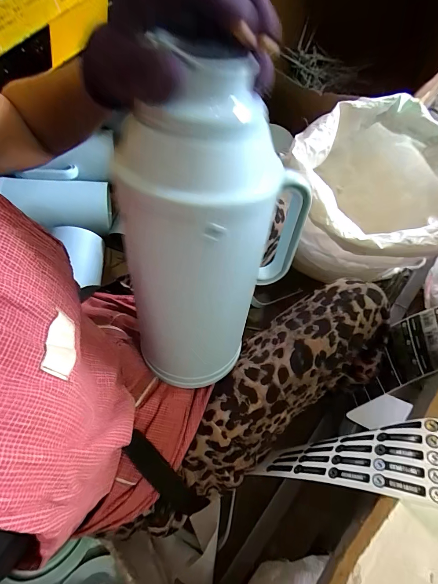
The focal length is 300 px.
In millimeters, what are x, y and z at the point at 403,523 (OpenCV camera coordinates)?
(209, 261, 341)

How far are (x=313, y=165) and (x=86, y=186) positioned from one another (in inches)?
23.54

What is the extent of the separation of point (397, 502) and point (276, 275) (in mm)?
301

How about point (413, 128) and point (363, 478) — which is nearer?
point (363, 478)

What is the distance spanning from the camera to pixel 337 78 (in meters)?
1.223

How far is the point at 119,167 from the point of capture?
0.754 ft

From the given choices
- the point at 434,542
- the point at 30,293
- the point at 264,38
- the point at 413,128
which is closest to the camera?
the point at 264,38

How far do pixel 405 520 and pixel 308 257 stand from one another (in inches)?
20.00

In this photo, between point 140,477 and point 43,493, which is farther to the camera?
point 140,477

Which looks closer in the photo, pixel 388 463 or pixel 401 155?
pixel 388 463

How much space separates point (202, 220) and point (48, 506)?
22.5 cm

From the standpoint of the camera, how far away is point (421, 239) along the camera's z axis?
1.882 ft

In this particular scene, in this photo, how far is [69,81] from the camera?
277 millimetres

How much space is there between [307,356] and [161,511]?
0.966 ft

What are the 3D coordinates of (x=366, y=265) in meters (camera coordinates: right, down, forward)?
(0.310, -0.056, 0.633)

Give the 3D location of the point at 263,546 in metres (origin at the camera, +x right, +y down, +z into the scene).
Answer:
(0.103, 0.596, 0.706)

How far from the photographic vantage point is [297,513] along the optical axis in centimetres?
70.5

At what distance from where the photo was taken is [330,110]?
63.7 centimetres

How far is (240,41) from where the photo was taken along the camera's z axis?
196 millimetres

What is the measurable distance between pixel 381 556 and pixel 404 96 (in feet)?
2.546

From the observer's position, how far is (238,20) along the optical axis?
0.179 m

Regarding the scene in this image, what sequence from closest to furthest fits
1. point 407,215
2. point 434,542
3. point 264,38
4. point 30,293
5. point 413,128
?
point 264,38 < point 30,293 < point 434,542 < point 413,128 < point 407,215

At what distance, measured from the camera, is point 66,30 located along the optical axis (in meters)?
0.427
